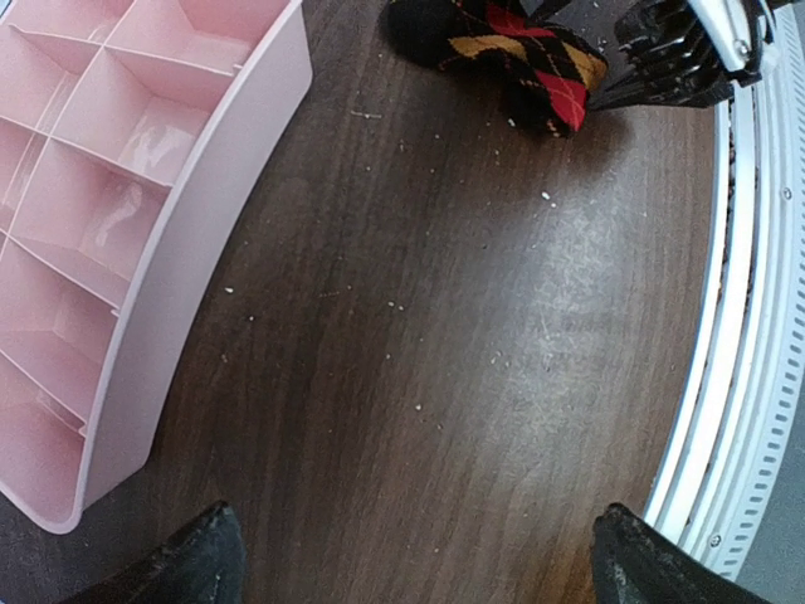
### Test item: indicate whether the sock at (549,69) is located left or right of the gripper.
right

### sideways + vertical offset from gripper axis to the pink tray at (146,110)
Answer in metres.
left: 0.183 metres; up: 0.120 metres

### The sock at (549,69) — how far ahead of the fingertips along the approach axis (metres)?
0.192 metres

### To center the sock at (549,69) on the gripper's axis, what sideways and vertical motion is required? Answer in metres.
right: 0.077 metres; up: 0.131 metres

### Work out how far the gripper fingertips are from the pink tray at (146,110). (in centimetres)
29.3 centimetres

